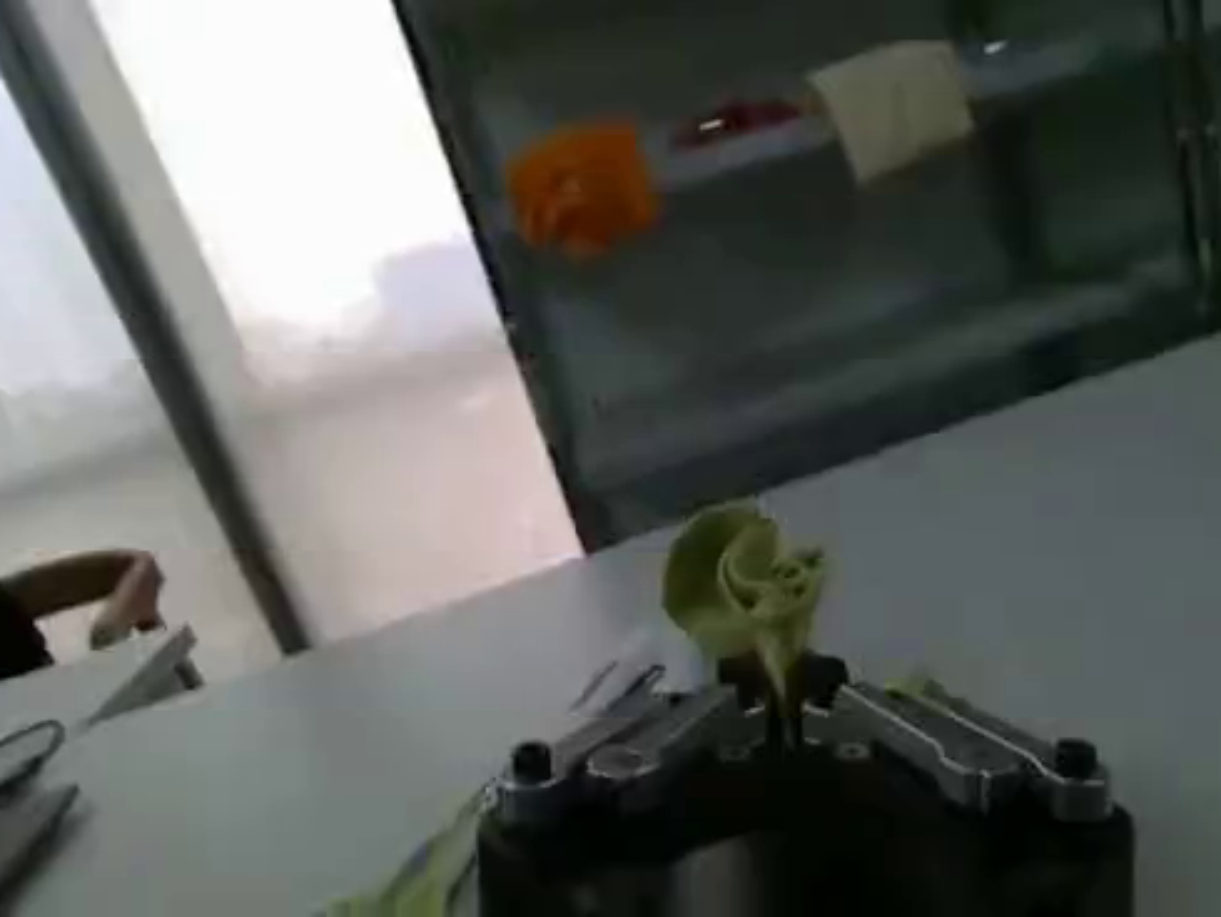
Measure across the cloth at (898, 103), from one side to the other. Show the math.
Real span ≈ 15.4 cm
Edges: (875, 50), (921, 155)
Span in the image = √((921 - 875)² + (155 - 50)²) = 115 px
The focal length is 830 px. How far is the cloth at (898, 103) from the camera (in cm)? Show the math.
Distance = focal length × real span / span in the image = 830 × 15.4 / 115 = 111.1 cm
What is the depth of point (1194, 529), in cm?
40.6
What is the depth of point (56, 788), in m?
0.457
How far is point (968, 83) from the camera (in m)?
1.162
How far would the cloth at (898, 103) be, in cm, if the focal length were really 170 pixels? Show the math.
Distance = focal length × real span / span in the image = 170 × 15.4 / 115 = 22.8 cm
